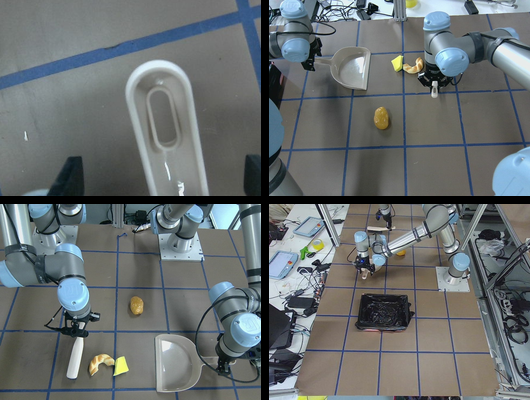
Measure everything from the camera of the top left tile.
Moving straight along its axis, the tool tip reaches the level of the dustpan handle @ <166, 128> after 7 centimetres.
